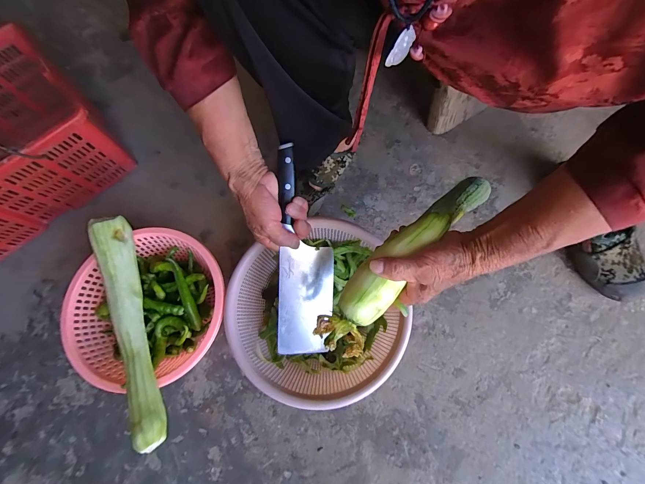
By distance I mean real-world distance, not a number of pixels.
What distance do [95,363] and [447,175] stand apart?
695 mm

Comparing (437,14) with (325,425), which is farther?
(325,425)

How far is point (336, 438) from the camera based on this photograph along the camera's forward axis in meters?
0.466

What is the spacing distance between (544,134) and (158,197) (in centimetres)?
81.1

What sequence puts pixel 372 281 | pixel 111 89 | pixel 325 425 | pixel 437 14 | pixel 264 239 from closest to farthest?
1. pixel 437 14
2. pixel 372 281
3. pixel 264 239
4. pixel 325 425
5. pixel 111 89

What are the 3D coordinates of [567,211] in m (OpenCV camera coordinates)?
(0.215, -0.027, 0.256)

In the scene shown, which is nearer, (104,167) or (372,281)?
(372,281)

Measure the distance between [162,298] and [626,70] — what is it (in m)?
0.570

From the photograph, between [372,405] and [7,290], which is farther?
[7,290]

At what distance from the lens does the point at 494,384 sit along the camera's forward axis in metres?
0.481

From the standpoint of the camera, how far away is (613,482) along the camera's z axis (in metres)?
0.437

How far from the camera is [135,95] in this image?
652 mm

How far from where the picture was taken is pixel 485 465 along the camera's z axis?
44.9cm

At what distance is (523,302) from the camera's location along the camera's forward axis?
515 millimetres

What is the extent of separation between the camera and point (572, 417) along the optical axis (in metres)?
0.461

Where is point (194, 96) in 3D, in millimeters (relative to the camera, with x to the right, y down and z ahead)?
(-139, -159, 317)

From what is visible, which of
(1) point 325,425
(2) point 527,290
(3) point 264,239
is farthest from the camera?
(2) point 527,290

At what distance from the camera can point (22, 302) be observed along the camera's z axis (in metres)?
0.545

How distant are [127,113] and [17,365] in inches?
20.99

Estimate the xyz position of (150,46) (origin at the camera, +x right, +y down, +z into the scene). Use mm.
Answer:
(-178, -203, 301)

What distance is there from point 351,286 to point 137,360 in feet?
1.036

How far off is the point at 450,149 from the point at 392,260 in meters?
0.414

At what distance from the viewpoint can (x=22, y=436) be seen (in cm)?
48.6
